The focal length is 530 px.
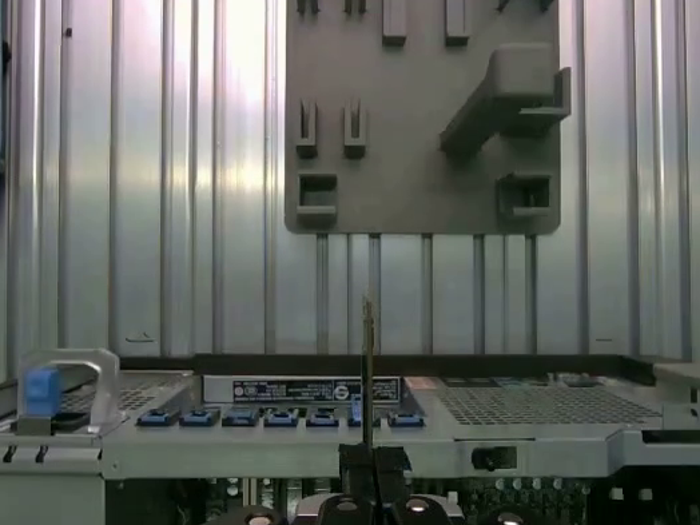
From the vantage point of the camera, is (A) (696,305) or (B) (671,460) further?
(A) (696,305)

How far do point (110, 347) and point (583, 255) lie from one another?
0.367 meters

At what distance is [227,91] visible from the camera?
405 mm

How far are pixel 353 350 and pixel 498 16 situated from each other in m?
0.277

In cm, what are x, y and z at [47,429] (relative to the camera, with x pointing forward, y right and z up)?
(23.2, -13.6, -7.5)

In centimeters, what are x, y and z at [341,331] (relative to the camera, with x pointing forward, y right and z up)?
(40.1, -0.7, -5.3)

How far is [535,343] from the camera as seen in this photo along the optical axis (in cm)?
40.3

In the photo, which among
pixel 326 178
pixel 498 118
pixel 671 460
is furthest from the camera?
pixel 326 178

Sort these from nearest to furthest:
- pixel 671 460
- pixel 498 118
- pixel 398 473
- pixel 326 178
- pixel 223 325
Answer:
pixel 398 473, pixel 671 460, pixel 498 118, pixel 326 178, pixel 223 325

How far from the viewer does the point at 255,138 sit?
1.327 feet

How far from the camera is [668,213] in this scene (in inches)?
16.12

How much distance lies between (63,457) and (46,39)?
33.1 cm

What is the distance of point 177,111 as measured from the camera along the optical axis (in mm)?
403

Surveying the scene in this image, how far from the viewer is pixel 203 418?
9.84 inches

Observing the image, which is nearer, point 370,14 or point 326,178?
point 326,178

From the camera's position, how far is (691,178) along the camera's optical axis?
16.18 inches

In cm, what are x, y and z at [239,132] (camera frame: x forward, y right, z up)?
(40.4, -8.5, 9.9)

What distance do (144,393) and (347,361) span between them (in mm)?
140

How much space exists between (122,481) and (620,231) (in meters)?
0.376

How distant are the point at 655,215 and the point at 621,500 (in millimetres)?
212

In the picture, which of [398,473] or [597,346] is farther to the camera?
[597,346]

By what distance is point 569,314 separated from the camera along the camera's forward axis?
0.404 meters

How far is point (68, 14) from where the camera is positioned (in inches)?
16.09
